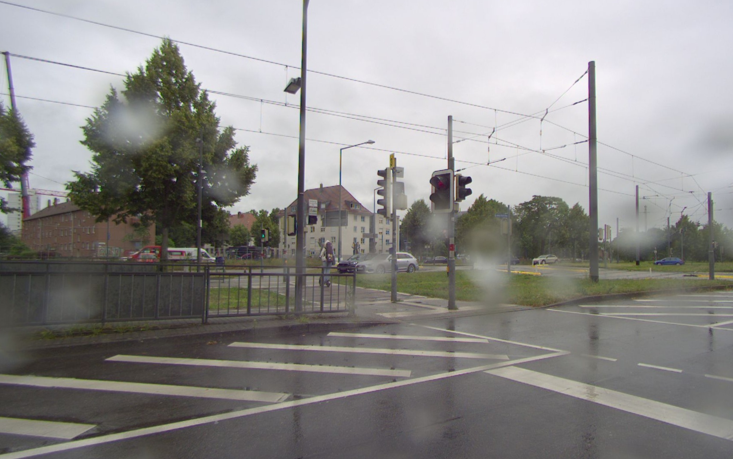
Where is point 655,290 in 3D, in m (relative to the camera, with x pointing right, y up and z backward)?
(9.04, -1.82, -12.89)

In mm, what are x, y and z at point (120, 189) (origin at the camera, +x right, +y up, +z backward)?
(-15186, 2341, -26834)

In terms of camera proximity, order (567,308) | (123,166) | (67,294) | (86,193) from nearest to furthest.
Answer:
(67,294), (567,308), (86,193), (123,166)

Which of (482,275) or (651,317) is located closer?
(651,317)

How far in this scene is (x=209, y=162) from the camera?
28.7 metres

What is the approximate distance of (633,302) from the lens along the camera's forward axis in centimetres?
1041

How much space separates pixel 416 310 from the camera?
940 centimetres

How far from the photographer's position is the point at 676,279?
47.5ft

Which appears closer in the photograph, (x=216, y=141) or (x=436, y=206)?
(x=436, y=206)

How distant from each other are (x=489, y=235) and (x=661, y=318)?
6991 centimetres

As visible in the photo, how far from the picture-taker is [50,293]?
6150 millimetres

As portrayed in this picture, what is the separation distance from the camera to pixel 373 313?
28.4 feet

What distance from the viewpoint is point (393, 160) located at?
12423 mm

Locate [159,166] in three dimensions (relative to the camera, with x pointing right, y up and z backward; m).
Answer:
(-11.92, 3.50, -25.05)

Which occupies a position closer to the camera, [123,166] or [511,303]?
[511,303]

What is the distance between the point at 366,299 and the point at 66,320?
272 inches

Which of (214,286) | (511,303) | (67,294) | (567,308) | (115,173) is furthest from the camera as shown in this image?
(115,173)

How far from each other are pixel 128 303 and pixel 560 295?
9.74 metres

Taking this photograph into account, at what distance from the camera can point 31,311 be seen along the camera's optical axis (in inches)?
238

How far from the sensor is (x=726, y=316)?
828cm

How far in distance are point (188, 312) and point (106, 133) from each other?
23.5 metres

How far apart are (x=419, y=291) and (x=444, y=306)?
4.02m

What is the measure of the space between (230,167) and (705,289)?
2635cm
